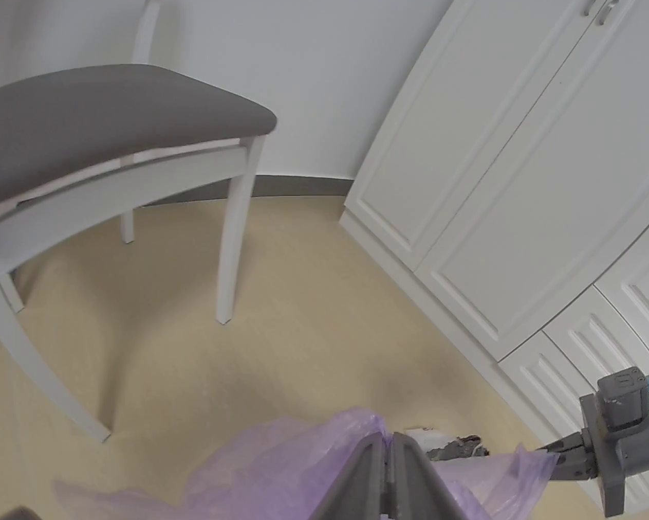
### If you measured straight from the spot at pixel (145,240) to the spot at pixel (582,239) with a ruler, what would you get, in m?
1.117

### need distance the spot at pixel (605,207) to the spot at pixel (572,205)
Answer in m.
0.082

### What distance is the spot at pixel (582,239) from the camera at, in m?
0.447

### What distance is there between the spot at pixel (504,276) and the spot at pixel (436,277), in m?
0.216

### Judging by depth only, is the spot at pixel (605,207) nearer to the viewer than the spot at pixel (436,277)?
Yes.

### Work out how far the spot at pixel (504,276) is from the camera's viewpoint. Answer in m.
0.616

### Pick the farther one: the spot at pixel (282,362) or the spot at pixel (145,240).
spot at pixel (145,240)

